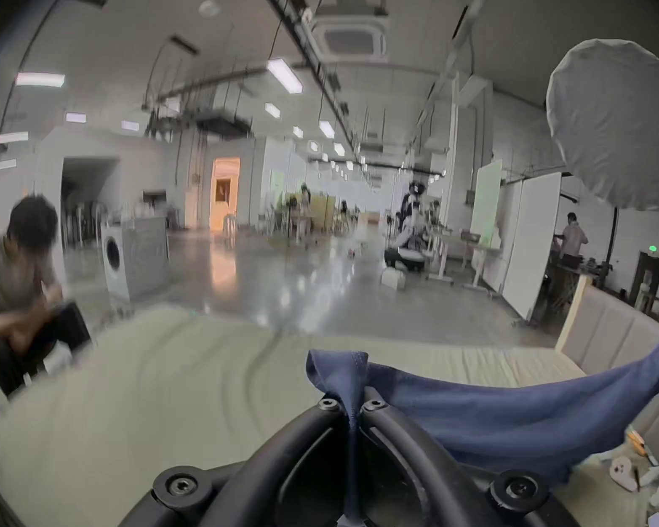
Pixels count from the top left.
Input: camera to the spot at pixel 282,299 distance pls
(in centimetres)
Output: 245.8 cm
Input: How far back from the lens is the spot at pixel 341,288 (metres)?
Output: 2.926 m
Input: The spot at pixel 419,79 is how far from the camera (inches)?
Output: 193.8 in
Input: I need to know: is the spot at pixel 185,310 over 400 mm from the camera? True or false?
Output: true
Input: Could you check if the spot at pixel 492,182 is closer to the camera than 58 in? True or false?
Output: false
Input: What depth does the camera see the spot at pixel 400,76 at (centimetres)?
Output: 501.7 cm
